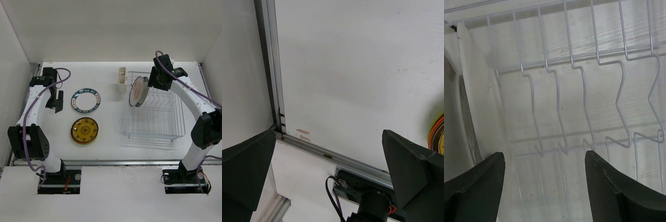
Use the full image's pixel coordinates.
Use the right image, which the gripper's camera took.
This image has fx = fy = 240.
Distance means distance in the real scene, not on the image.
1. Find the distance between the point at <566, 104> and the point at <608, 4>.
roughly 5.0 in
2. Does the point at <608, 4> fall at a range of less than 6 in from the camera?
no
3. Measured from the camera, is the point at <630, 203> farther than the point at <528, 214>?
no
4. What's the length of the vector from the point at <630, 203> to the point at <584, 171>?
roughly 10.0 in
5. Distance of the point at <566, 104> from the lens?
roughly 12.0 in
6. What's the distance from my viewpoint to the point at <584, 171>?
roughly 12.4 in
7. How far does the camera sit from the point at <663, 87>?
roughly 11.4 in
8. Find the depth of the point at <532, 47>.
roughly 11.7 in
